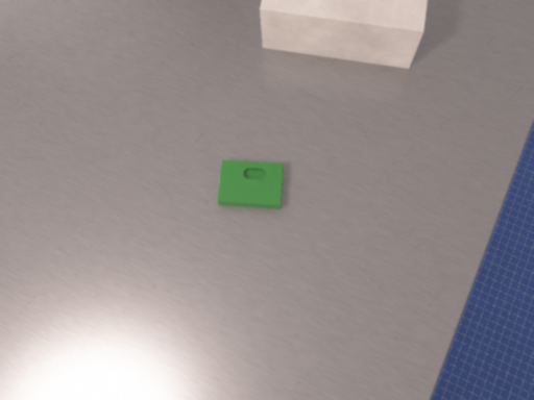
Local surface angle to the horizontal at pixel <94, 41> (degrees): 0
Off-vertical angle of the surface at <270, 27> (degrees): 0
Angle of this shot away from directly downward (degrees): 18
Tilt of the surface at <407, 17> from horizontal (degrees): 0
